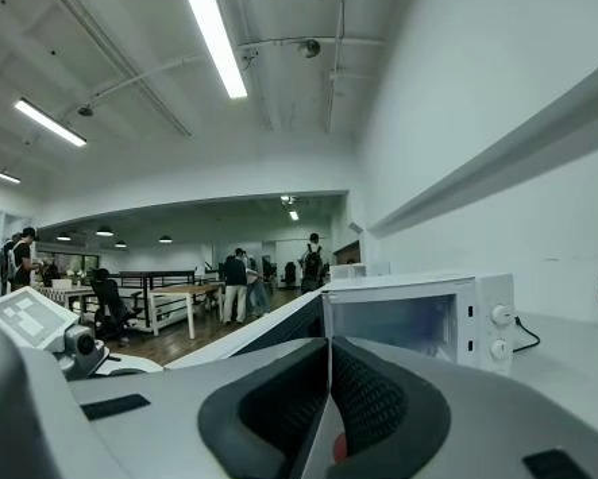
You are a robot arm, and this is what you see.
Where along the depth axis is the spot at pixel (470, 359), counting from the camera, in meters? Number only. 0.31
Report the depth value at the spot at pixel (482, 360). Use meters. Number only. 0.29
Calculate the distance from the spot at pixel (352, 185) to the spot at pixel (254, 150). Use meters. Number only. 1.64
